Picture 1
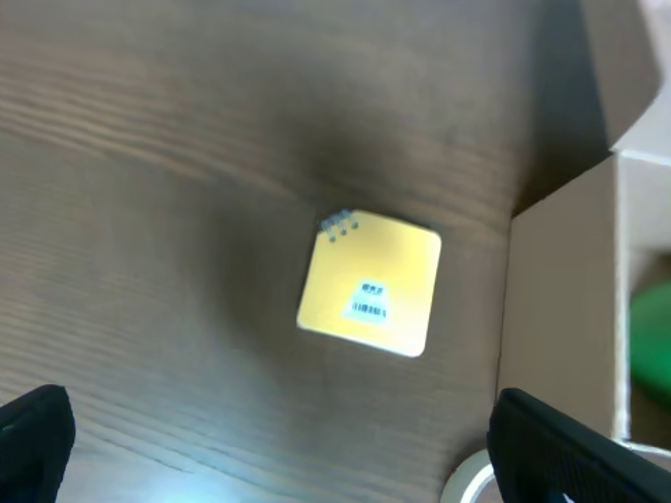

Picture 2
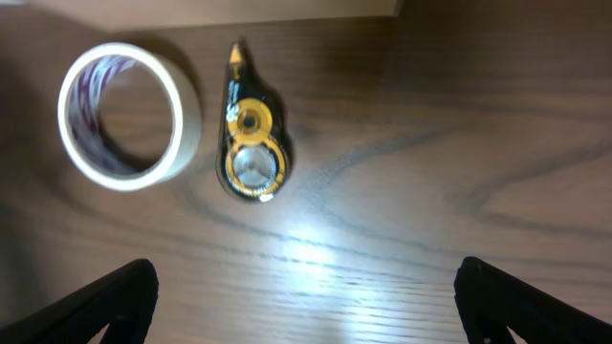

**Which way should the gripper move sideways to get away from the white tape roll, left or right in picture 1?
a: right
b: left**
b

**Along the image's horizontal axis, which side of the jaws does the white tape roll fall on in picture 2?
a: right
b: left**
b

